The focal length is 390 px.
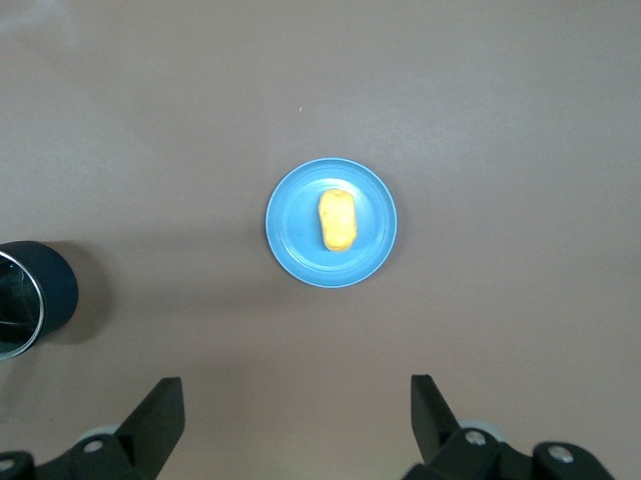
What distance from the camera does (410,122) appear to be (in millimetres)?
580

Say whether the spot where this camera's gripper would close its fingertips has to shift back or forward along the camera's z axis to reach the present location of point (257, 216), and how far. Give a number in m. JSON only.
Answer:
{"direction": "forward", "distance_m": 0.443}

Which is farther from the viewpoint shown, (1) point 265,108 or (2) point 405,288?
(2) point 405,288

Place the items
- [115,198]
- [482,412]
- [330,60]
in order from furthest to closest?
[482,412], [115,198], [330,60]

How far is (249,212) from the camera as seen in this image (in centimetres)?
60.6

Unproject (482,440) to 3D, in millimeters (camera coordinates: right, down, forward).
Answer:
(42, 53, 102)

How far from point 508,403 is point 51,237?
800mm

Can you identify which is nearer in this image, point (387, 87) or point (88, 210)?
point (387, 87)

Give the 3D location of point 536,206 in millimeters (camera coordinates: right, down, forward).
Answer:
(330, -54, 595)

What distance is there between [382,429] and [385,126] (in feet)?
1.64

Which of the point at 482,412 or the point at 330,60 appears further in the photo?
the point at 482,412

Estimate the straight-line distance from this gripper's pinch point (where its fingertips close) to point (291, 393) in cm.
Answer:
52.7

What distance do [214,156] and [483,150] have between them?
40.8cm

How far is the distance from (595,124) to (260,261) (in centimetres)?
54.9

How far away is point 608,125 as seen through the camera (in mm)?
573

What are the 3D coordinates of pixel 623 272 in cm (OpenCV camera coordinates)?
(47.6, 4.9, 60.7)

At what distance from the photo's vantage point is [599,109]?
57.0cm

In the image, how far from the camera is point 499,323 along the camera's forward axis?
0.62 meters

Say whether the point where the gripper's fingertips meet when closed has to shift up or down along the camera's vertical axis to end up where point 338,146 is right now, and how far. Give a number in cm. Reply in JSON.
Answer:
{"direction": "up", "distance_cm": 20.4}

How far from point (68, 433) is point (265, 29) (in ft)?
2.46

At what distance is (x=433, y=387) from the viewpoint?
0.14 metres

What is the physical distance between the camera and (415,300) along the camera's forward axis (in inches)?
24.50

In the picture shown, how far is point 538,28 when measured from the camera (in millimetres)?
555

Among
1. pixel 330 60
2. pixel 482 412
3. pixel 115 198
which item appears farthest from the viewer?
pixel 482 412

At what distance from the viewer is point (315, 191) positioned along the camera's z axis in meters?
0.59

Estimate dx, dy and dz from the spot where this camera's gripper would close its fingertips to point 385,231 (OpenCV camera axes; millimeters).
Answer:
(106, -75, 428)

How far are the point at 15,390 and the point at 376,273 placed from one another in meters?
0.65
